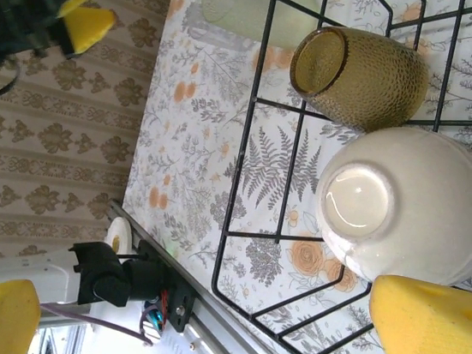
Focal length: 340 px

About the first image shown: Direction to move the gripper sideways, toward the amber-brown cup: right.
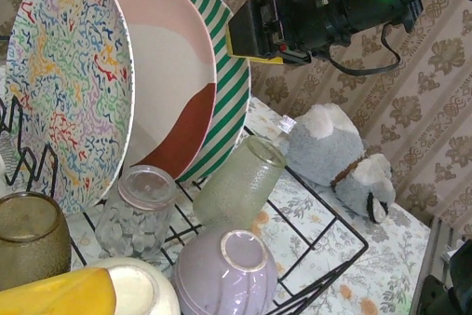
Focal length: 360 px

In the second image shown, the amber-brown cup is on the left.
